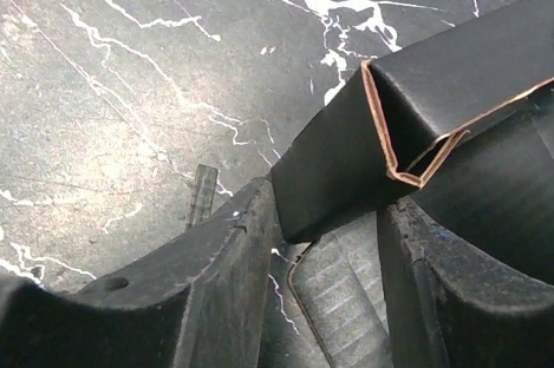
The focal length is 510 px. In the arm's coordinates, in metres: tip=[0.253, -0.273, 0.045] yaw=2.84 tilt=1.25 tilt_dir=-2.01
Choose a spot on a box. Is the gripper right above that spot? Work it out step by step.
Box: pixel (422, 97)
Going straight down, the gripper lands at: (322, 193)
Error right in the image: about 0.002 m
Error up in the image: about 0.011 m
Image right, in the arm's axes = (cos(yaw), sin(yaw)) = (cos(2.84), sin(2.84)) = (-0.955, 0.297)
Image up, in the arm's axes = (-sin(yaw), cos(yaw)) = (-0.297, -0.955)
Move = error right * image right + error up * image up = 0.002 * (-0.955, 0.297) + 0.011 * (-0.297, -0.955) = (-0.005, -0.010) m
Goal = tip + move = (0.253, -0.273) + (-0.005, -0.010) = (0.248, -0.283) m
Length of the move = sqrt((-0.005)^2 + (-0.010)^2) = 0.011 m
Lined up (within 0.02 m)? 0.011 < 0.02, so yes
